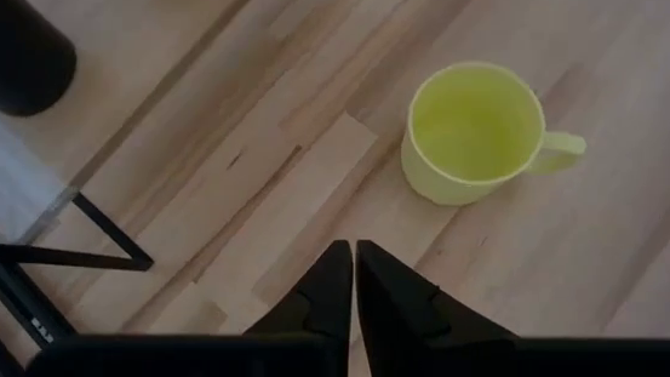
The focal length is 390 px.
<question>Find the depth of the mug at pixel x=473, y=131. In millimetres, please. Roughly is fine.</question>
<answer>338 mm</answer>
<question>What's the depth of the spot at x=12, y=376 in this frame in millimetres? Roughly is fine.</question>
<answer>312 mm</answer>
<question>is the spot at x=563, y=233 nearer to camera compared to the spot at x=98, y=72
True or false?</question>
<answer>False</answer>
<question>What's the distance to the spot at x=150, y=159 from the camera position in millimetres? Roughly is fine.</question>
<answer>365 mm</answer>
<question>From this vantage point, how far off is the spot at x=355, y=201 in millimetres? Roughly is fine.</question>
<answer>341 mm</answer>
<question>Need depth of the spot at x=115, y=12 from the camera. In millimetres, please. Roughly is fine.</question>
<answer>232 mm</answer>
